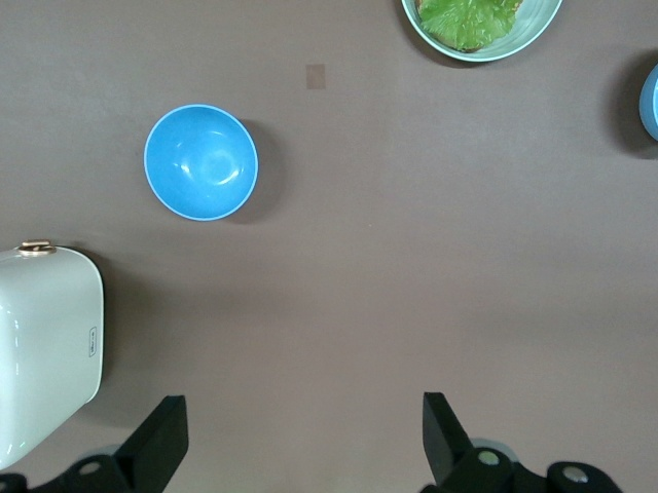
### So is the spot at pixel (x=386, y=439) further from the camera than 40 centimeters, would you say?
yes

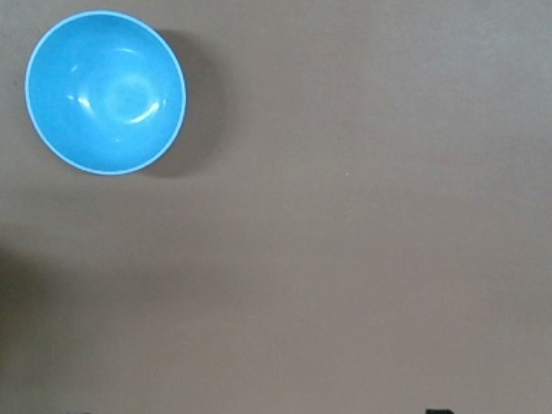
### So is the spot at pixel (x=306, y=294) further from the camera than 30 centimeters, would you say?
yes

